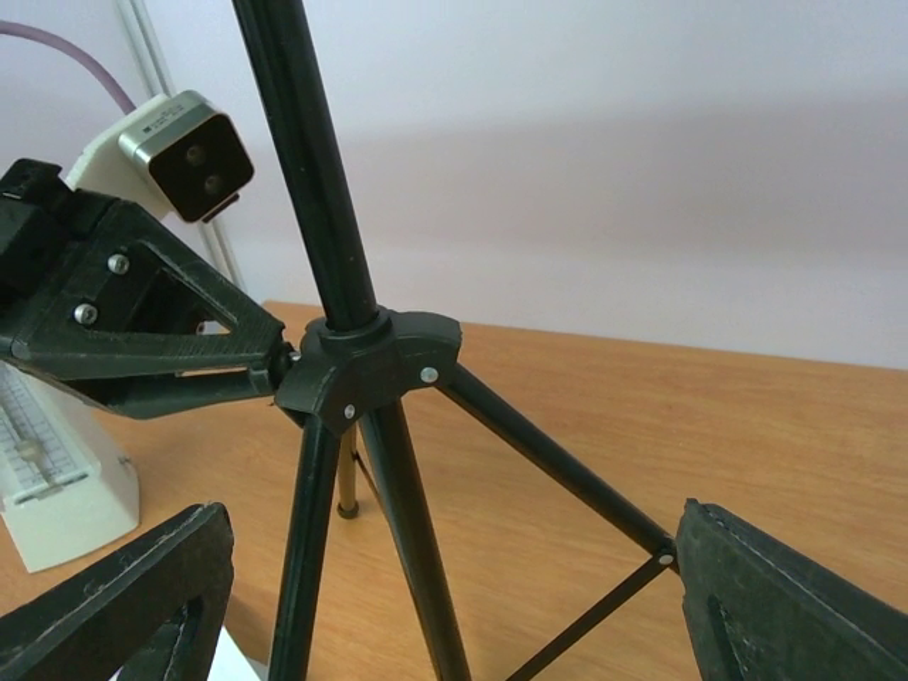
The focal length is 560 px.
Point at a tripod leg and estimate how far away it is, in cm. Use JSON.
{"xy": [386, 433], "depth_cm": 20.4}
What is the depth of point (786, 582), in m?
0.065
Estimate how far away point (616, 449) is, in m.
0.508
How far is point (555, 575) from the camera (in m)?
0.404
